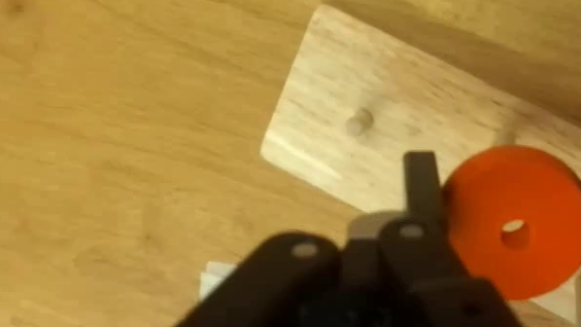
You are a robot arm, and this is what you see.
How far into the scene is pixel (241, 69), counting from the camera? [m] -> 0.239
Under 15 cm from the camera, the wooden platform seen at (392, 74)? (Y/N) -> N.
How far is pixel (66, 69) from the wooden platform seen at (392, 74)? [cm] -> 12.1
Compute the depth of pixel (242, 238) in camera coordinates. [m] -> 0.256
